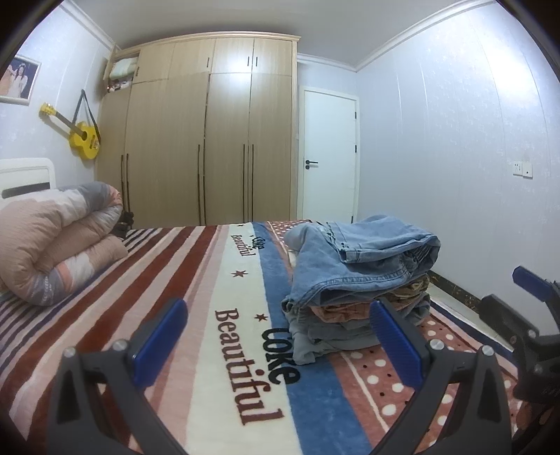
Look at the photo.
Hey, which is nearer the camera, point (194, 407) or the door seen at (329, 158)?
Pretty sure it's point (194, 407).

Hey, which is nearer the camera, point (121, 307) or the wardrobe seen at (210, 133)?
Pretty sure it's point (121, 307).

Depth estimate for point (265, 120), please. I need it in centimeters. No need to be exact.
Its depth is about 181 cm.

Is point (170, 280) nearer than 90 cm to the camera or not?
Yes

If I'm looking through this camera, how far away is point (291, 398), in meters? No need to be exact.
Depth: 0.23 m.

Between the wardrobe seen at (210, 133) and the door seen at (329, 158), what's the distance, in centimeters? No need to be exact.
Roughly 154 cm in a straight line.

